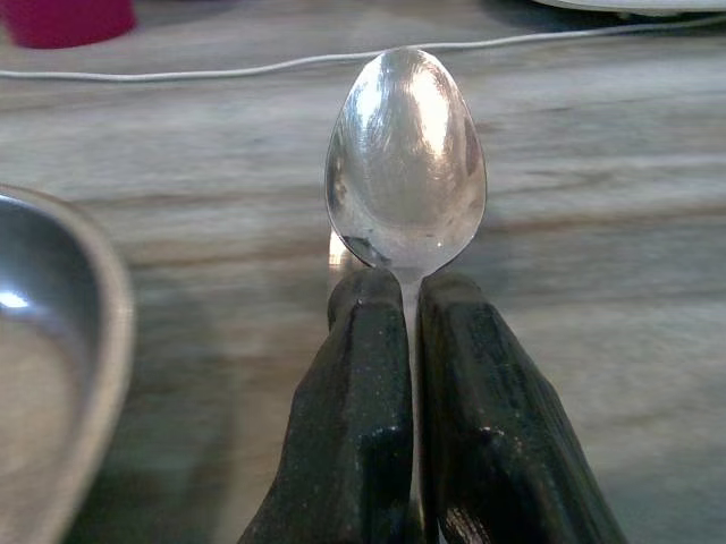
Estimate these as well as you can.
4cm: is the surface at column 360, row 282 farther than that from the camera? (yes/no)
Yes

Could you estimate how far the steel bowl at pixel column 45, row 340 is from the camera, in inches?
About 4.3in.

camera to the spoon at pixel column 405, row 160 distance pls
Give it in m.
0.125m from the camera.

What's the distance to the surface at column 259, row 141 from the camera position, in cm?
Maybe 20.2cm.

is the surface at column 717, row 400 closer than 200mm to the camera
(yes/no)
Yes

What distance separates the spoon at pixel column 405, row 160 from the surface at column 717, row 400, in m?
Roughly 0.095m.

